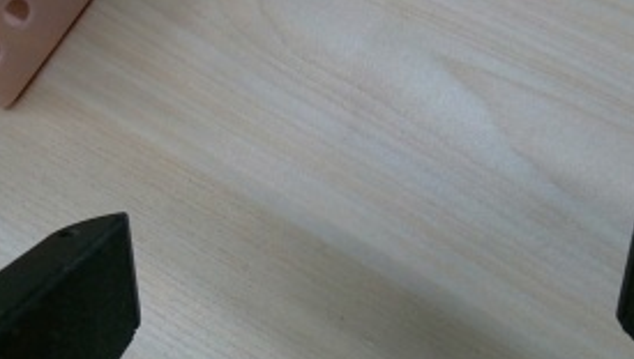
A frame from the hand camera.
Relative to the camera, the point at (231,245) sits at a depth of 0.152 m.
The range from the camera to the point at (14,233) is 0.160 m.
The camera is separated from the point at (351,132) by 0.157 m.
Along the camera's viewing axis, the point at (563,100) is 0.152 m out.
